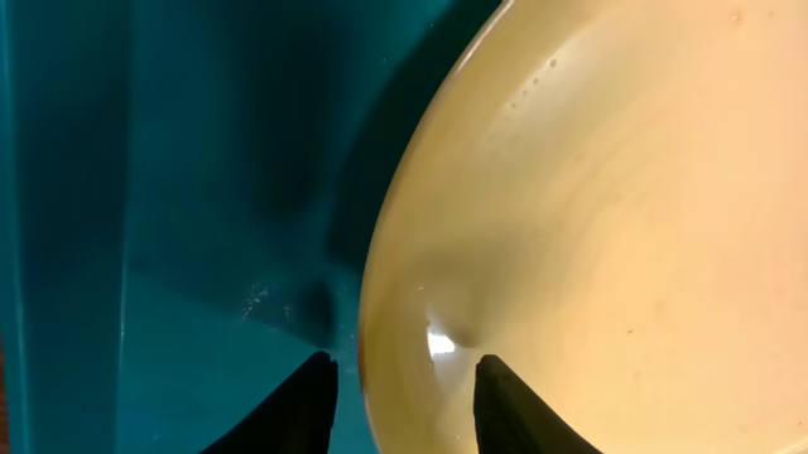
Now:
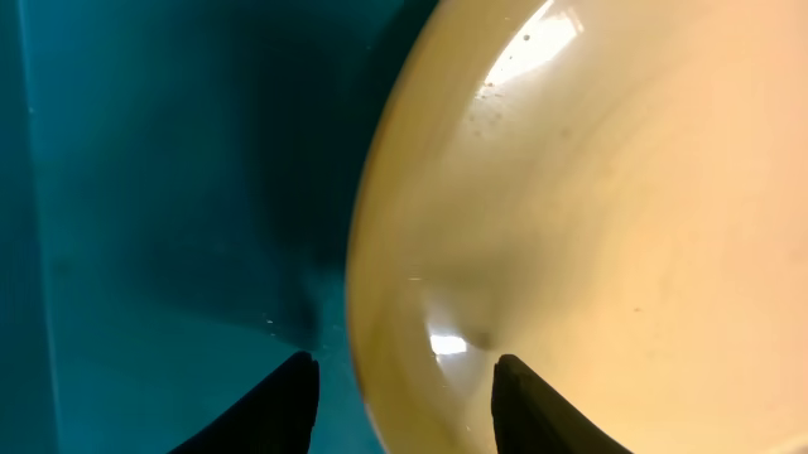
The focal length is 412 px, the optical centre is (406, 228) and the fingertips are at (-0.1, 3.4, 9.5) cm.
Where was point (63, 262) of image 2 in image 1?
[141, 259]
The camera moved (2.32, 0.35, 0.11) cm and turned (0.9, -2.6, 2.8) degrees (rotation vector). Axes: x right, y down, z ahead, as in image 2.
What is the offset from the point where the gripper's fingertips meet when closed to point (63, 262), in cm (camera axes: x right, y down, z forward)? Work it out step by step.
Match in image 1: (141, 259)
Lens distortion: small
Without the rotation = (141, 259) rotated by (-0.9, 2.6, -2.8) degrees = (168, 277)
Disparity in x = 168 - 63 = 105 px
Pixels from centre = 168 - 406 = -238 px
Depth = (focal length × move right - pixels from centre × move ahead) / disparity = (412 × 2.32 - (-238) × 0.11) / 105 = (955.84 - (-26.18)) / 105 = 982.02 / 105 = 9.4 cm
Right of the camera = (x - centre x) × depth / focal length = (63 - 406) × 9.4 / 412 = -7.8 cm
Down from the camera = (y - centre y) × depth / focal length = (262 - 228) × 9.4 / 412 = 0.8 cm
Offset = (right, down, depth) - fingertips = (-7.8, 0.8, 9.4) - (-0.1, 3.4, 9.5) = (-7.7, -2.6, -0.1) cm
Between the fingers? no
